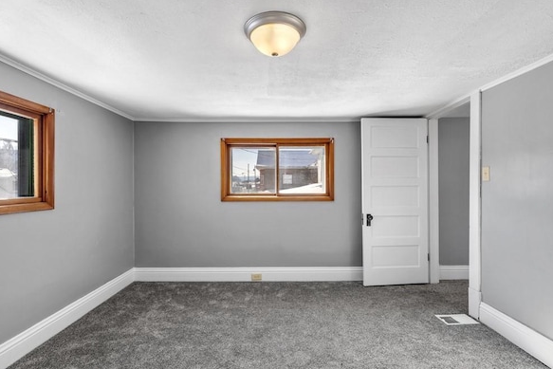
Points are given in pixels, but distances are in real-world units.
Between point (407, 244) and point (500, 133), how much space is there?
1.79 meters

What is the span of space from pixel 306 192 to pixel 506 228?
2.31 meters

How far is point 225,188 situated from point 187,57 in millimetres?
2229

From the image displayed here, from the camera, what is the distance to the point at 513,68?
229 centimetres

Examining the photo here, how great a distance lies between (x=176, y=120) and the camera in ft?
13.2

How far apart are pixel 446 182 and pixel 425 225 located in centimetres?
71

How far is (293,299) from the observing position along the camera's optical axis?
3344 millimetres

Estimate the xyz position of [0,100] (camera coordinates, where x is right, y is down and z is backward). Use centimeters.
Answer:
(-202, -61, -211)

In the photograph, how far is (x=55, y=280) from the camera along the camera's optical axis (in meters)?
2.59

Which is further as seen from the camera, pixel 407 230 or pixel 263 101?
pixel 407 230

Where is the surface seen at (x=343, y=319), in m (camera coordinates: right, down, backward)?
(0.67, 1.34, -2.84)

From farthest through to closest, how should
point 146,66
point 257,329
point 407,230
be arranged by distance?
point 407,230, point 257,329, point 146,66

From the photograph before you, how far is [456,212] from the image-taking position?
401cm

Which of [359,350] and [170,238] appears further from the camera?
[170,238]

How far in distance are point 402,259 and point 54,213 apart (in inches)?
156

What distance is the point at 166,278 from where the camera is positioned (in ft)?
13.2

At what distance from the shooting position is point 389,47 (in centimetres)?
191

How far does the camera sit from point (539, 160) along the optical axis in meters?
2.17

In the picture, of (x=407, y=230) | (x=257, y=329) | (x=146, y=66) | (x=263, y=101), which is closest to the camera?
(x=146, y=66)

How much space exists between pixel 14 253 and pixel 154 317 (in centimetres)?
132

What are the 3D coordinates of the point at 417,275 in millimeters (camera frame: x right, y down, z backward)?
(1884, 1217, -3808)

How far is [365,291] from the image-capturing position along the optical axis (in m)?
3.60

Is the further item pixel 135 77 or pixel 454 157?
pixel 454 157
